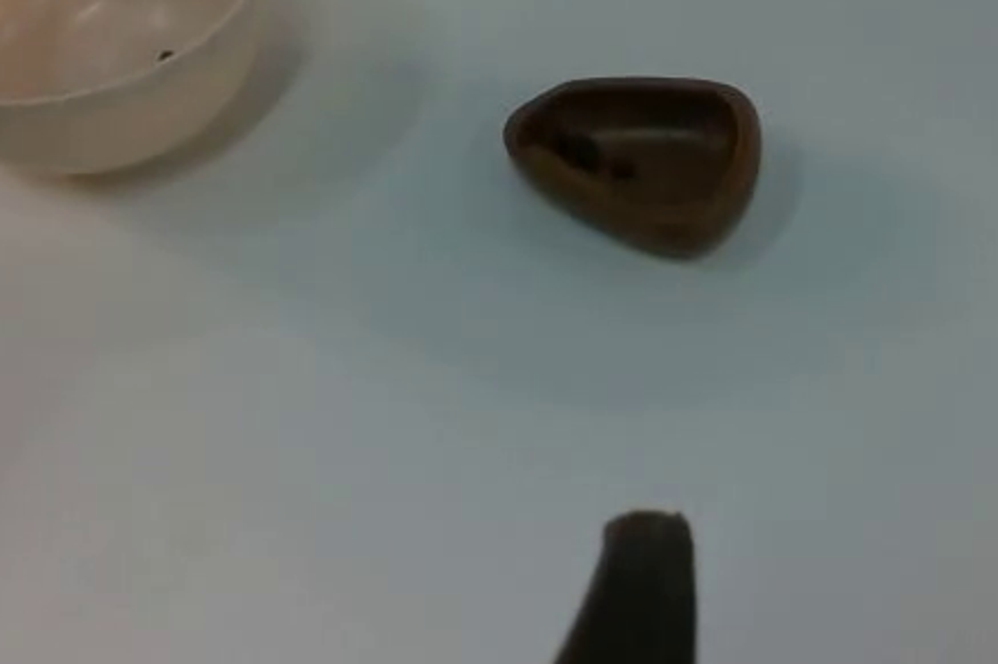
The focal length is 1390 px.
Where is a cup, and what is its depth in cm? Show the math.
Pixel: (636, 158)
Endpoints: (521, 168), (759, 168)
Size in the image = 759 - 521 = 238 px
Physical size: about 8.6 cm
Depth = focal length * physical size / size in the image = 1390 * 8.6 / 238 = 50.2 cm
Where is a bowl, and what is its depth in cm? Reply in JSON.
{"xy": [76, 3], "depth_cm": 56.8}
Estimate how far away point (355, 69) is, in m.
0.563
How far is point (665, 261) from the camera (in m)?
0.495
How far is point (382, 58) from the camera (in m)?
0.568
